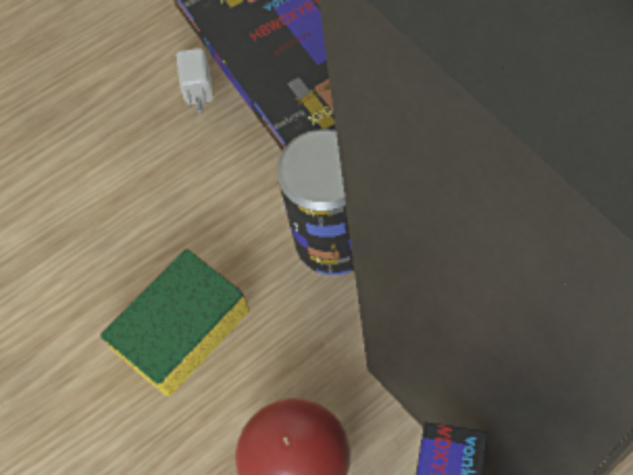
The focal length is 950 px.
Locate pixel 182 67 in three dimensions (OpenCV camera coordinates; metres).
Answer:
(-0.112, -0.143, 0.845)

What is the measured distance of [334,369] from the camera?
29.40 inches

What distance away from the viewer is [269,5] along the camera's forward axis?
88.5 cm

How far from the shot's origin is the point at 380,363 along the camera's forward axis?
68.9 cm

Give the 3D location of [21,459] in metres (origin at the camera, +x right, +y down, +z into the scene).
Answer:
(-0.222, 0.169, 0.738)

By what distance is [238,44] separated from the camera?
2.850 feet

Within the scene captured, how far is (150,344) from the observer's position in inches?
28.68

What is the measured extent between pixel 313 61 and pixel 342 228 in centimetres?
21.0

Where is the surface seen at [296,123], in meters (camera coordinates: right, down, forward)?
(-0.016, -0.095, 0.828)

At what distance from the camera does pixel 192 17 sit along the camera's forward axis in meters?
0.886

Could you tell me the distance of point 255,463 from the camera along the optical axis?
0.649 metres

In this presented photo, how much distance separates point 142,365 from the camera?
2.368 ft

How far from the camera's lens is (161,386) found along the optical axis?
0.724 metres
